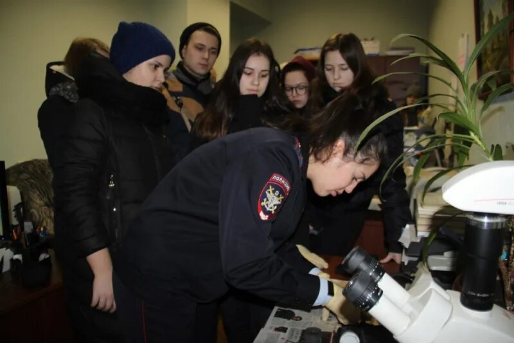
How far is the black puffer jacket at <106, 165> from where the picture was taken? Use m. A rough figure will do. Around 1.67 m.
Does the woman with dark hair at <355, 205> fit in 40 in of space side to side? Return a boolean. True
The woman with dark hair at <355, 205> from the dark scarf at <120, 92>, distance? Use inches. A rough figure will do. Around 41 in.
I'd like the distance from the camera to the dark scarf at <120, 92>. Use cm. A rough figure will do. Around 172 cm.
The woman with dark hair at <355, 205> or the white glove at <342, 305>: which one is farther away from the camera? The woman with dark hair.
